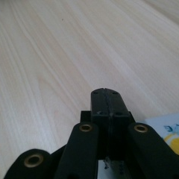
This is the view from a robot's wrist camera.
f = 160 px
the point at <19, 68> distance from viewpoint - 6.8 in
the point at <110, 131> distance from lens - 3.0 in
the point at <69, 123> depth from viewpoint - 5.4 in
